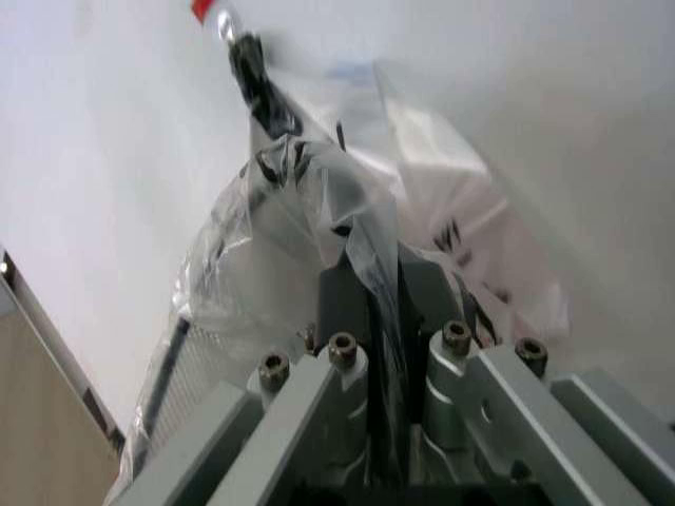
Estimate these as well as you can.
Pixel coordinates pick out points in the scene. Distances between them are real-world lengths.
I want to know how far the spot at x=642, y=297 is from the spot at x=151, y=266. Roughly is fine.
70 cm.
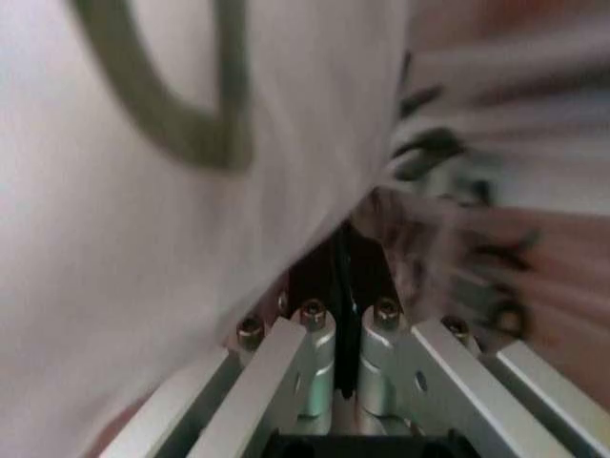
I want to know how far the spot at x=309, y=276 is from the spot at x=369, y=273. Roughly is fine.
2 cm.
